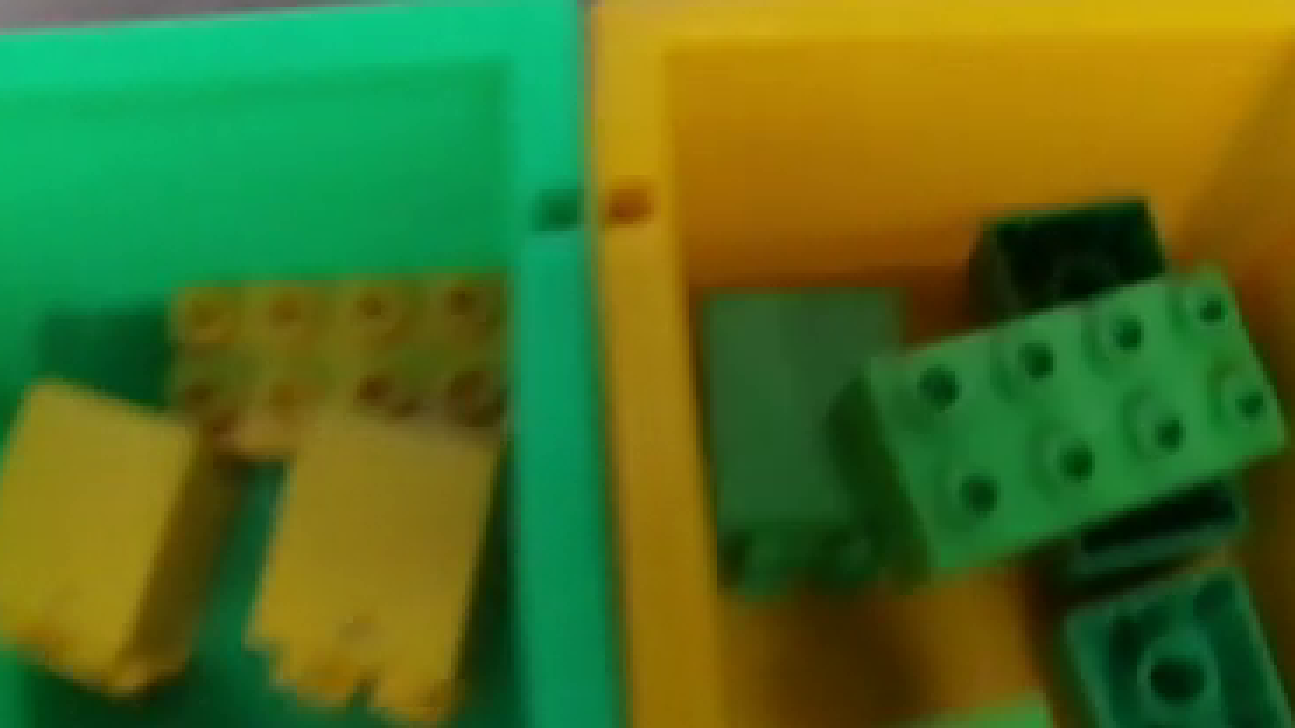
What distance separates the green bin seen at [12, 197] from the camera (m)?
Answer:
around 0.213m
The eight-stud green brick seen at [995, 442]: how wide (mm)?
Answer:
around 32mm
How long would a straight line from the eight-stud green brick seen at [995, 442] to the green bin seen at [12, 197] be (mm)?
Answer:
around 158mm
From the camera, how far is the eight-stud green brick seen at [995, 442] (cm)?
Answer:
around 20.6cm
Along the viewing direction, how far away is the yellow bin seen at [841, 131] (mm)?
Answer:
around 225mm
